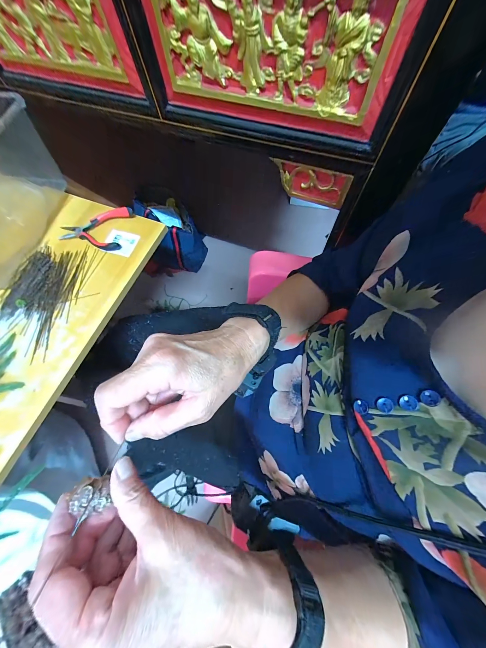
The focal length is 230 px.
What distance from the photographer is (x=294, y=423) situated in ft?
0.899

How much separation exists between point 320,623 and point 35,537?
59.7cm

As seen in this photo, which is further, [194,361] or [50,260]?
[50,260]

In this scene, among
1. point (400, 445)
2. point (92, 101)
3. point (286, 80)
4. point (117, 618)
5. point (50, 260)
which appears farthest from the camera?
point (50, 260)

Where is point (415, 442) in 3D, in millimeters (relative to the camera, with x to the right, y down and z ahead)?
(123, 85, 166)

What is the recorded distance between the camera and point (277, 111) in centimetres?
26.2

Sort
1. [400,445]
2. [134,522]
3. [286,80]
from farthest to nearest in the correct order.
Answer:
[286,80] > [400,445] > [134,522]

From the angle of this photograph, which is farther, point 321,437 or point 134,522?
point 321,437

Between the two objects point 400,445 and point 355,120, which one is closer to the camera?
point 400,445

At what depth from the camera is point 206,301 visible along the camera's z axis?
948mm

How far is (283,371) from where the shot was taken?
1.021ft

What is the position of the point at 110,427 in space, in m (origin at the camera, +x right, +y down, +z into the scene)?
(-0.095, 0.074, 0.166)

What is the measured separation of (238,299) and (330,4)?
809mm

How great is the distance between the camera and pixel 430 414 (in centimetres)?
17.5

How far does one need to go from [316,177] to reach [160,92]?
22.5cm

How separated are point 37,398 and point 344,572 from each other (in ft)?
1.357

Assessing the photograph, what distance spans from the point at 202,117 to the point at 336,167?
0.183 metres

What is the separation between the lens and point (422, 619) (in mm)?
178

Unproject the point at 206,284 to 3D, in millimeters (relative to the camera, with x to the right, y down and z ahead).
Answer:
(-152, -165, 964)

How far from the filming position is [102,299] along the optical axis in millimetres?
394

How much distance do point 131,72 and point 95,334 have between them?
0.351 m

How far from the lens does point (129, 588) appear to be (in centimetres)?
12.4

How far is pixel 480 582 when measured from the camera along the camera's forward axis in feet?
0.442
